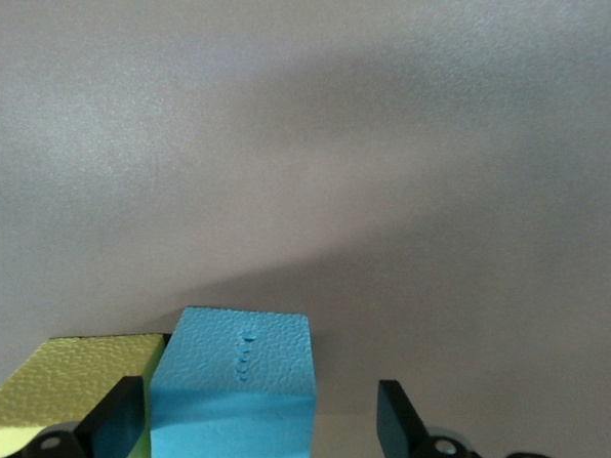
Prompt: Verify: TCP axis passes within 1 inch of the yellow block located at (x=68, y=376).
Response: nope

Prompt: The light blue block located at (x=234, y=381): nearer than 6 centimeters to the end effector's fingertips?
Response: yep

